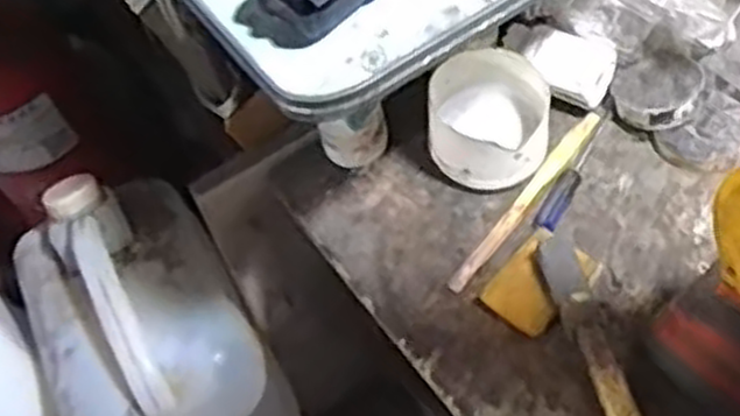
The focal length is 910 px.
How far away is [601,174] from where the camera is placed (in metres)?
0.658

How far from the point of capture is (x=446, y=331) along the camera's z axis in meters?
0.609

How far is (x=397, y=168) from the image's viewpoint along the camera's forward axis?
2.263 feet

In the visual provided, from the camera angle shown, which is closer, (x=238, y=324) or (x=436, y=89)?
(x=436, y=89)

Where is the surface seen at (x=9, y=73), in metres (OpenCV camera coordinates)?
(-0.316, -0.121, 0.847)

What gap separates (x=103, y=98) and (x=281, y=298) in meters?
0.268

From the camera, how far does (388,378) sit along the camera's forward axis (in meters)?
0.953

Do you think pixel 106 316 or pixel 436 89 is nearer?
pixel 436 89

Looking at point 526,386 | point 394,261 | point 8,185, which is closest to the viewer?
point 526,386

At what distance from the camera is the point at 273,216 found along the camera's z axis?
0.717 metres

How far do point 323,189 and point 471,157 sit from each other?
0.377 ft

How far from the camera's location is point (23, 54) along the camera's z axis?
32.98 inches

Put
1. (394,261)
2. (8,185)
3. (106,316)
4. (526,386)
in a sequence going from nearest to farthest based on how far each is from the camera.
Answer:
(526,386)
(394,261)
(106,316)
(8,185)

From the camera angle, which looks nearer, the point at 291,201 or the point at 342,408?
the point at 291,201

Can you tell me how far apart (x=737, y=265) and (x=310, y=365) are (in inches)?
21.10

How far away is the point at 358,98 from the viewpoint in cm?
49.0

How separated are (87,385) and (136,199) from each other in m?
0.181

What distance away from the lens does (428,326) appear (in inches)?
24.18

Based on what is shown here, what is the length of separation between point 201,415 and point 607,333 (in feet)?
1.100

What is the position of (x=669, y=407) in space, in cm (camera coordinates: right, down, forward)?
(18.2, 12.1, 54.8)

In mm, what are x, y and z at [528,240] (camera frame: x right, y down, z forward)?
(109, 23, 623)

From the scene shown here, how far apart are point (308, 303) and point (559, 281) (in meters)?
0.301

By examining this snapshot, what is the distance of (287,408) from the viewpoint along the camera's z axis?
86.6 cm
